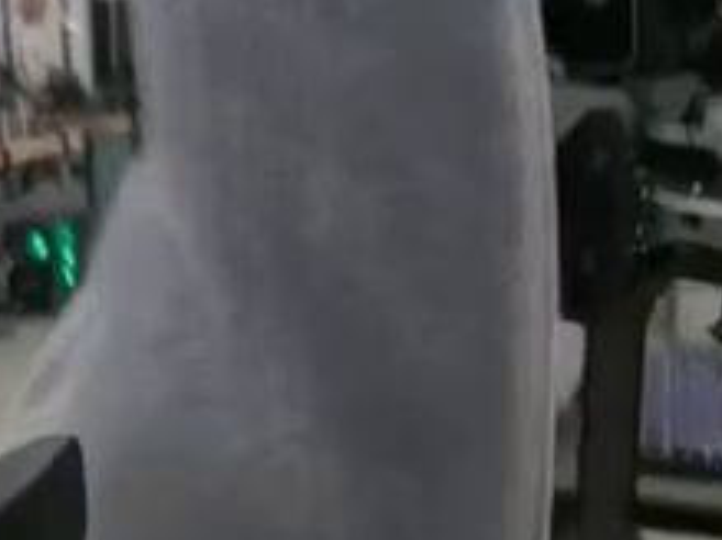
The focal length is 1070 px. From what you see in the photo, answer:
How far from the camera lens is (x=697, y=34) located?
306mm

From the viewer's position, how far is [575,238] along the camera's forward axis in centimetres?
27.4

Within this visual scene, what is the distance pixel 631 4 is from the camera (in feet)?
0.969

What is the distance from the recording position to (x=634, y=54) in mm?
300

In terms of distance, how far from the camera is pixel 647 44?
0.300 meters
